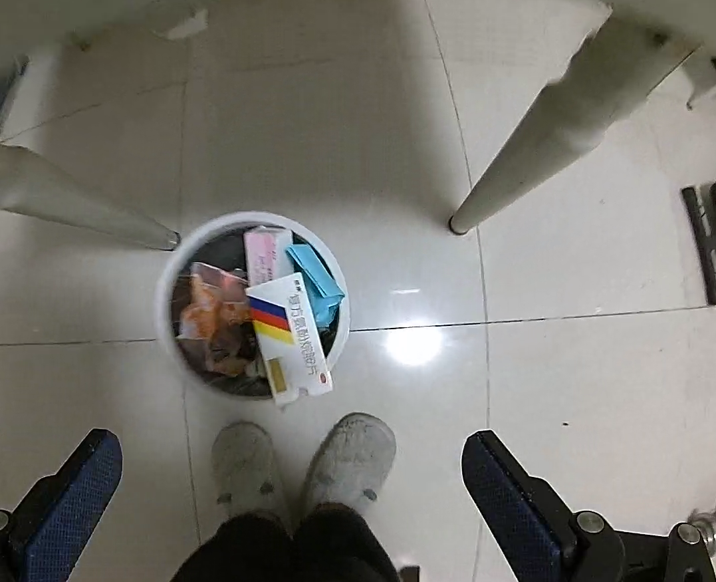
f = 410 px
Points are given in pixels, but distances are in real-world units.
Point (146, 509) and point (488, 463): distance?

around 33.6 inches

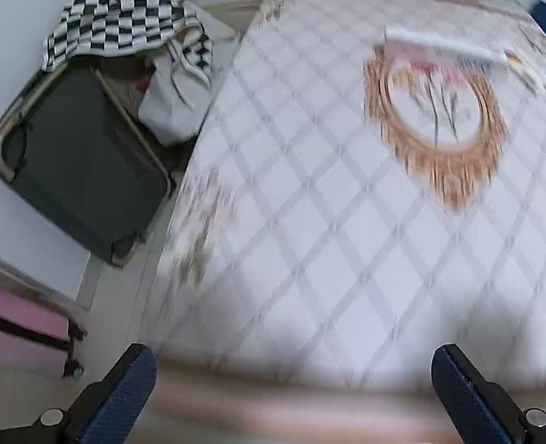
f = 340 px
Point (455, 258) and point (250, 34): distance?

around 20.7 inches

